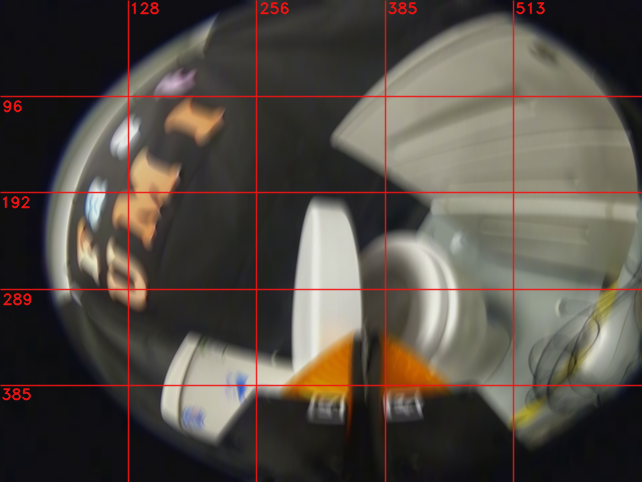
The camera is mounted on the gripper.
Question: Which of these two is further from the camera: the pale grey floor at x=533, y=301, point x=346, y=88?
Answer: point x=346, y=88

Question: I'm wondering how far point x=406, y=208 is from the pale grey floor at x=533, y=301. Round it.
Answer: 75 cm

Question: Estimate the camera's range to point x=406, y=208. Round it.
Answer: 96 cm

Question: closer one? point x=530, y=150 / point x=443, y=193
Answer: point x=530, y=150

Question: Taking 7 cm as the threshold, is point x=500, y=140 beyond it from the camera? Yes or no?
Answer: yes

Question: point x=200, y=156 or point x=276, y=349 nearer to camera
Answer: point x=200, y=156

